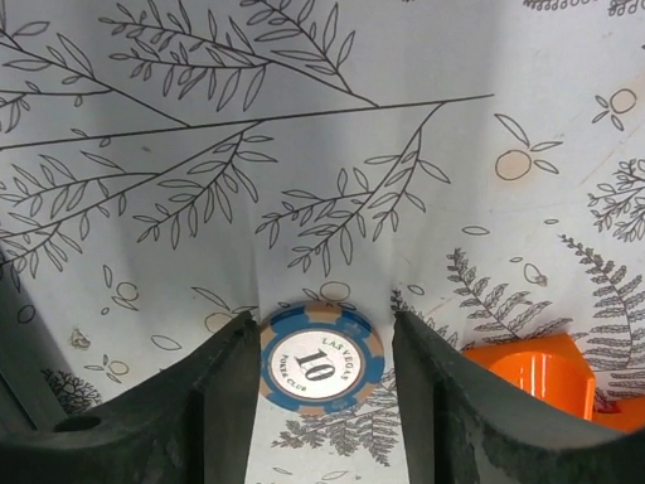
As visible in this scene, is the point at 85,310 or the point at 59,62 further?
the point at 85,310

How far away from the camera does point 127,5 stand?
113 millimetres

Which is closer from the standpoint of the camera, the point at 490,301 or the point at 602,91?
the point at 602,91

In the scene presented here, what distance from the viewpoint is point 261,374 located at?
6.33 inches

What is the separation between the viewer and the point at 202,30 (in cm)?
11.6

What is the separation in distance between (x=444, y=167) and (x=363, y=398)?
77mm

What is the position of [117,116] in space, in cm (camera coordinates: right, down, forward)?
(-4.6, -2.8, 12.4)

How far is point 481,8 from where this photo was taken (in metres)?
0.114

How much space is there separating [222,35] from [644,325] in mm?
140

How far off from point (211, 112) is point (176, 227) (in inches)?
1.24

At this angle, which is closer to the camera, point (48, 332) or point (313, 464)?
point (48, 332)

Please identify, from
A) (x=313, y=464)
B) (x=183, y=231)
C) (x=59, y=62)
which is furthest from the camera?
(x=313, y=464)

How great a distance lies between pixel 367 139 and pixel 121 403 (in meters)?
0.078

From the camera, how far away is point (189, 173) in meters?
0.131

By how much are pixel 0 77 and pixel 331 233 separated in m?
0.083

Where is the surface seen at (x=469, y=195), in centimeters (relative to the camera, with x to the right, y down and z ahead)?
(3.6, -1.1, 13.5)

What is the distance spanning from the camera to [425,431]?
0.095 m

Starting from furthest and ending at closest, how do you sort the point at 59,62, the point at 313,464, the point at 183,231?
the point at 313,464
the point at 183,231
the point at 59,62

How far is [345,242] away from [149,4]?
2.77 inches

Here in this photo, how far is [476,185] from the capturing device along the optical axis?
134 mm

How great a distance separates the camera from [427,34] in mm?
117

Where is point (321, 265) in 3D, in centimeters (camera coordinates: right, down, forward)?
(0.0, 0.6, 14.5)

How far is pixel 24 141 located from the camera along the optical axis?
127mm
